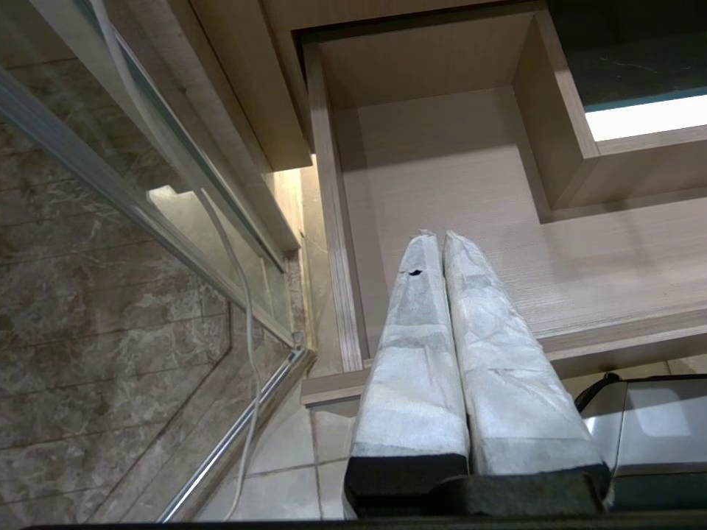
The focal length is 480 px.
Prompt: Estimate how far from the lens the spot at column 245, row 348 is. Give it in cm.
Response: Around 79.9 cm

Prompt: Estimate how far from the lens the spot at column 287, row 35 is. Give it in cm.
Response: Around 50.3 cm

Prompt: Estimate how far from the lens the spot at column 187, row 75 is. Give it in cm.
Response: Around 45.1 cm

